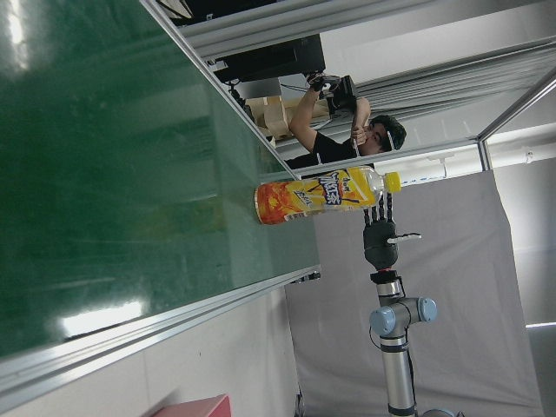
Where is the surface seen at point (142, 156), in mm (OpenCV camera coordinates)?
(-96, -36, 280)

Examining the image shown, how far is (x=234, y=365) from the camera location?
38.63 inches

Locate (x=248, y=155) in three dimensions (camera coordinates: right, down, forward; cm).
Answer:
(-4.9, -8.4, 63.4)

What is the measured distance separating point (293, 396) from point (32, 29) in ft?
5.14

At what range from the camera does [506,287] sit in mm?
1523

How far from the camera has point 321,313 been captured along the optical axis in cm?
165.5

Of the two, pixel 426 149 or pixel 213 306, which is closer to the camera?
pixel 213 306

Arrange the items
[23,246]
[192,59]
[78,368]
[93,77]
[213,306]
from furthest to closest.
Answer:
[192,59] → [213,306] → [93,77] → [78,368] → [23,246]

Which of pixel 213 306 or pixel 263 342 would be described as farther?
pixel 263 342

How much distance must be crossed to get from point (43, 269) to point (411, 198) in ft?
5.24

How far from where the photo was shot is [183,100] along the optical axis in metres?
0.38

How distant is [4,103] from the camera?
168 millimetres

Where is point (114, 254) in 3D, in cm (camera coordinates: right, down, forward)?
(-9.4, 2.6, 22.9)

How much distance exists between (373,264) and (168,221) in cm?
111.8

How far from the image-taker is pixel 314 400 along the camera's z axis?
1.59 meters

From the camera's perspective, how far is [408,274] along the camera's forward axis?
5.232ft

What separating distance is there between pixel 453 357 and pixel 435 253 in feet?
1.30

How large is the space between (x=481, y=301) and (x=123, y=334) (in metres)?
1.58

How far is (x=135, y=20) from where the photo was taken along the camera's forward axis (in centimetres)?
30.7

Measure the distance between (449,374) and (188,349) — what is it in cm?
116.4

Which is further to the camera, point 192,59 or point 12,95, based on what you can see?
point 192,59

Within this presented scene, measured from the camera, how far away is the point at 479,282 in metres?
1.54

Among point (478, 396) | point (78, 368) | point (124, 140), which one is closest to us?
point (78, 368)
